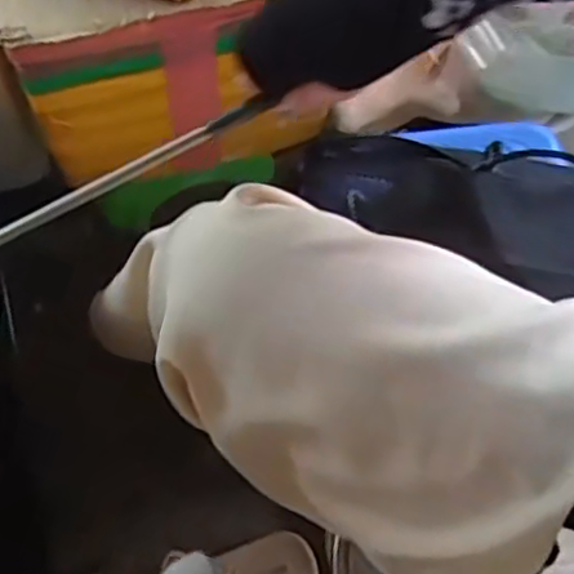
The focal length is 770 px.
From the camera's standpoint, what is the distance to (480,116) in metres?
0.776

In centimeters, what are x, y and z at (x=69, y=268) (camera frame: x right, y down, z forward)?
(-26.5, -2.2, 91.1)

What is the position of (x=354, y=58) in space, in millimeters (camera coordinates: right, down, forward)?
(37, -126, 420)

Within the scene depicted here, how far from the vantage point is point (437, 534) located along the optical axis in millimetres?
436

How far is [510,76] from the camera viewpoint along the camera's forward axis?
0.749 m

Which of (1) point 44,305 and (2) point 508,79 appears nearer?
(2) point 508,79

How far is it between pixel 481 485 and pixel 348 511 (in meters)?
0.081

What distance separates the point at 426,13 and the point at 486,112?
15.96 inches

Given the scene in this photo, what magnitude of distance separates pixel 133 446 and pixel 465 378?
456mm

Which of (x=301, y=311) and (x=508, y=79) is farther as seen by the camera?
(x=508, y=79)

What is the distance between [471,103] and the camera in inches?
30.33

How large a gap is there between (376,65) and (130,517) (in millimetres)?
526

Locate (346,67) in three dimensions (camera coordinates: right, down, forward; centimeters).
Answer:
(3.3, -12.3, 42.4)

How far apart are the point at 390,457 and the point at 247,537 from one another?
16.88 inches

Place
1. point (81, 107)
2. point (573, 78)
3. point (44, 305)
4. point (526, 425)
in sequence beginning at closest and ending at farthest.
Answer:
1. point (526, 425)
2. point (81, 107)
3. point (573, 78)
4. point (44, 305)

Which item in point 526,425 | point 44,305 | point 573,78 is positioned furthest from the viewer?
point 44,305

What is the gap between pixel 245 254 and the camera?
41.5cm

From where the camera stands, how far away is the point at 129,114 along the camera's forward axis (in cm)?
67.1

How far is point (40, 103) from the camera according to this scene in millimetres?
627

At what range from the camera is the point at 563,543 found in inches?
11.44

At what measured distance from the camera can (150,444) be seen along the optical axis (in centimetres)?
78.0

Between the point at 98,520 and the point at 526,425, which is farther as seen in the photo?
the point at 98,520

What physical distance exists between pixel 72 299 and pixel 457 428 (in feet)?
2.015
